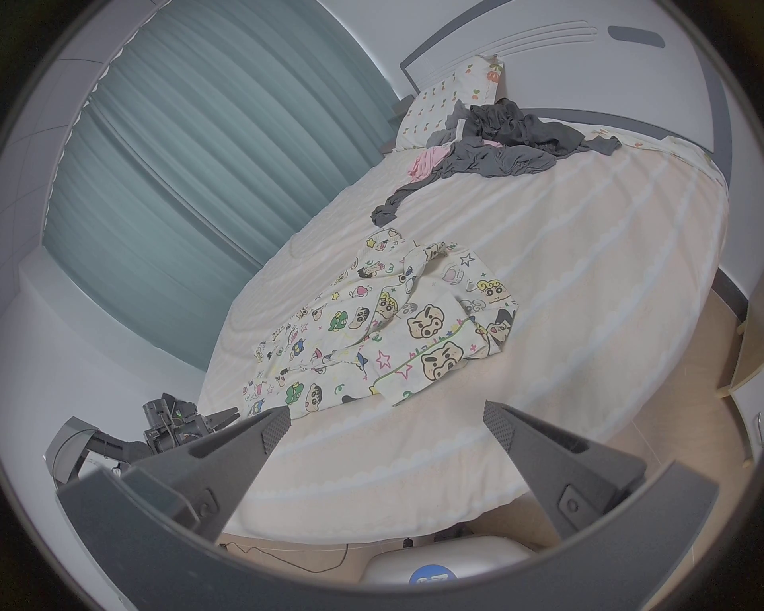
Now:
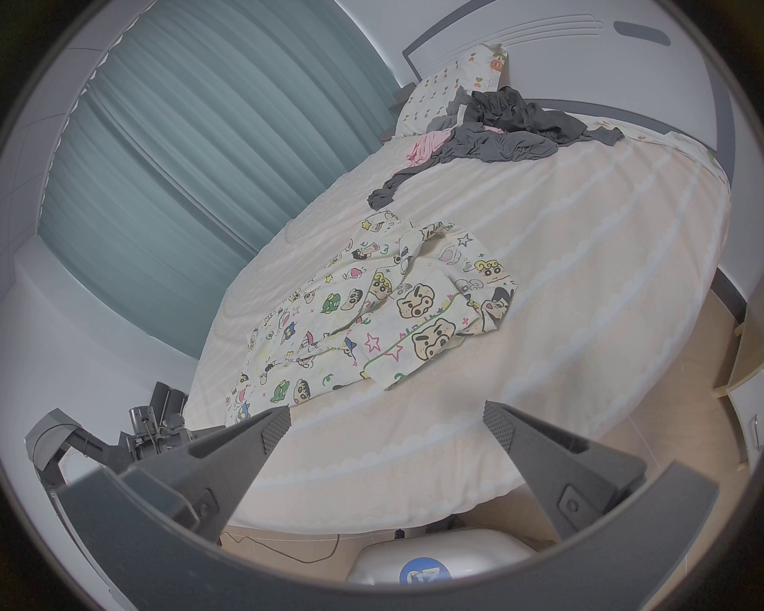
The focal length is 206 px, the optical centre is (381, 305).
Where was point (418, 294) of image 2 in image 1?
[428, 315]
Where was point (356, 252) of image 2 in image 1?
[361, 270]
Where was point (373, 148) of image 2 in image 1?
[374, 161]
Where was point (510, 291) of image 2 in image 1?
[512, 313]
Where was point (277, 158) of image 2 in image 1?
[280, 173]
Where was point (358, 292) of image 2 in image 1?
[365, 311]
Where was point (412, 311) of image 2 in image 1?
[422, 331]
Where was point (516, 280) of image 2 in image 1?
[517, 300]
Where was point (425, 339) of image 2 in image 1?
[434, 361]
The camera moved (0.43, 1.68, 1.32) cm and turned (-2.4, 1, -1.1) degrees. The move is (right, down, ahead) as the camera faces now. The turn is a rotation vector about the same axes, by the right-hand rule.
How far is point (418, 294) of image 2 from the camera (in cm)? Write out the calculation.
Match in image 1: (428, 315)
Lens distortion: small
With the camera's turn undone = (428, 315) rotated by (2.4, -1, 1.1) degrees = (424, 307)
Shift in y = 307 − 294 = 13 px
Pixels from centre = 307 − 305 = 2 px
Depth = (focal length × move down − pixels from centre × move ahead) / shift = (206 × 1.68 − 2 × 1.32) / 13 = (346.08 − 2.64) / 13 = 343.44 / 13 = 26.4 cm
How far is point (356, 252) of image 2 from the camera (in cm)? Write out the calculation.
Match in image 1: (361, 270)
Lens distortion: small
With the camera's turn undone = (361, 270) rotated by (2.4, -1, 1.1) degrees = (358, 261)
Shift in y = 261 − 252 = 9 px, too small to triangulate
Estimated depth ≈ 41.0 cm
